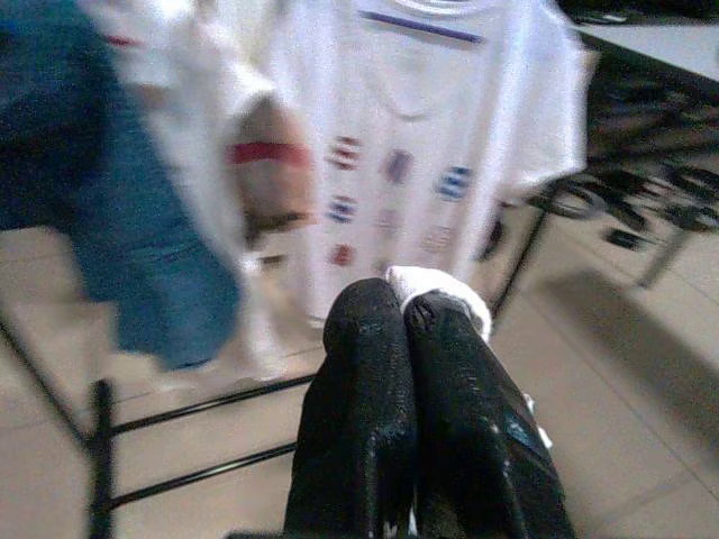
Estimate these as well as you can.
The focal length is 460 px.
What depth would a depth sensor at the camera report for pixel [380, 80]? Answer in millimetres. Digits only. -> 553
depth of pixel [547, 32]
Answer in millimetres. Digits only. -> 460
Tell me: pixel [398, 225] or pixel [108, 451], which is nearer the camera? -> pixel [398, 225]
How far do you reckon pixel [380, 80] is from pixel [547, 32]? Answer in millimetres. Digits only. -> 191
Please compute the straight-line distance between pixel [108, 451] and pixel [362, 185]. Answer in millimetres. Digits only. -> 660
